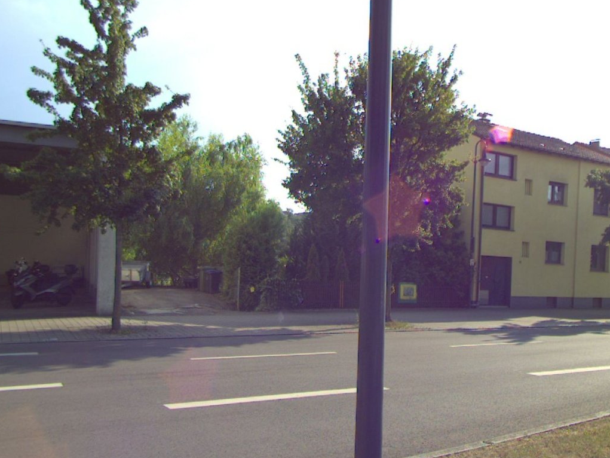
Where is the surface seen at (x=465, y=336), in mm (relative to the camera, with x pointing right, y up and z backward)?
(3884, -2512, -14000)

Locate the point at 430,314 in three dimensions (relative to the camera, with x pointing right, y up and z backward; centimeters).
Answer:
(443, -288, -2041)

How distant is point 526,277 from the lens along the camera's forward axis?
88.3 feet

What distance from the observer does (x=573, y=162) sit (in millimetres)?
28706

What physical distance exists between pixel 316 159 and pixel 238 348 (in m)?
8.98

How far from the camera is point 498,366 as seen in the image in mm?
9494

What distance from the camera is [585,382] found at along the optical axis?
317 inches

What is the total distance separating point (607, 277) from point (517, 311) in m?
10.4

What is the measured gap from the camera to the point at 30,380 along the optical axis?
754 cm

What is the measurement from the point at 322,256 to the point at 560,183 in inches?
534

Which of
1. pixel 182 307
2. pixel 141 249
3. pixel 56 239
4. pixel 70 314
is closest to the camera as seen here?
pixel 70 314

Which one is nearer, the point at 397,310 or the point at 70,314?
the point at 70,314

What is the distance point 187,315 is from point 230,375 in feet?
30.0

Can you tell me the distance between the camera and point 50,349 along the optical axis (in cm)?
1058

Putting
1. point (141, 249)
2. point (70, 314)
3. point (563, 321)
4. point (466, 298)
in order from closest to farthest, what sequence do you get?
point (70, 314) < point (563, 321) < point (466, 298) < point (141, 249)

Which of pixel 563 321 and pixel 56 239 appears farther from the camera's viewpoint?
pixel 56 239

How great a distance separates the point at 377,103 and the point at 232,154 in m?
28.6

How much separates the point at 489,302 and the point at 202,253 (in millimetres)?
13854

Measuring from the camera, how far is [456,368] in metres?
9.17

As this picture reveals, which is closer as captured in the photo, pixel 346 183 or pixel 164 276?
pixel 346 183

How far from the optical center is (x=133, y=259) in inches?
1031

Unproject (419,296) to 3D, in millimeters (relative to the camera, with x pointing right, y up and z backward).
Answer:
(4717, -2659, -24045)

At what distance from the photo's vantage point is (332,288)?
73.7 ft
